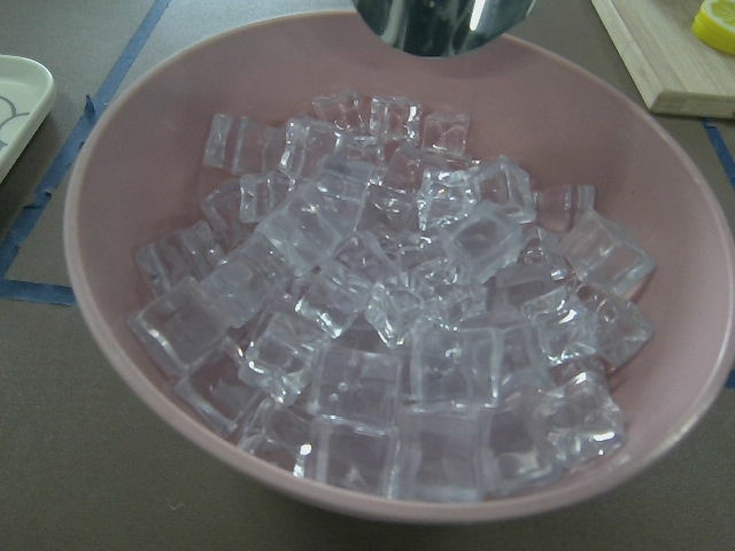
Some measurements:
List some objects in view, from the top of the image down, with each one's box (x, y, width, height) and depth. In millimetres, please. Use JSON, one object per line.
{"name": "wooden cutting board", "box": [591, 0, 144, 118], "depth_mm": 377}
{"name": "yellow lemon slice", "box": [693, 0, 42, 55], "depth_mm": 399}
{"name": "pink bowl", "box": [64, 13, 671, 509], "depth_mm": 178}
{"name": "white tray", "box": [0, 55, 55, 128], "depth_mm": 315}
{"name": "clear ice cube", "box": [312, 90, 57, 44], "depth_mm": 237}
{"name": "clear ice cube", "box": [370, 96, 51, 46], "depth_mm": 240}
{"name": "clear ice cube", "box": [421, 111, 49, 45], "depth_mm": 241}
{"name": "clear ice cube", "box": [231, 116, 55, 60], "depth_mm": 218}
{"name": "clear ice cube", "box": [238, 171, 53, 52], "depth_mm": 209}
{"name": "clear ice cube", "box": [534, 185, 62, 48], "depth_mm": 218}
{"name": "clear ice cube", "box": [441, 201, 83, 83], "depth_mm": 198}
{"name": "clear ice cube", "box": [562, 210, 94, 88], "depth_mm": 198}
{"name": "clear ice cube", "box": [136, 220, 88, 76], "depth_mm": 188}
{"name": "clear ice cube", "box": [127, 278, 102, 99], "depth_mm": 161}
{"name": "clear ice cube", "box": [308, 342, 93, 85], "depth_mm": 155}
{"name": "clear ice cube", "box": [173, 354, 92, 83], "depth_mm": 158}
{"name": "clear ice cube", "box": [238, 398, 73, 80], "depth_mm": 150}
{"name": "clear ice cube", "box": [394, 404, 89, 98], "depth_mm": 144}
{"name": "clear ice cube", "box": [304, 417, 93, 79], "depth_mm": 144}

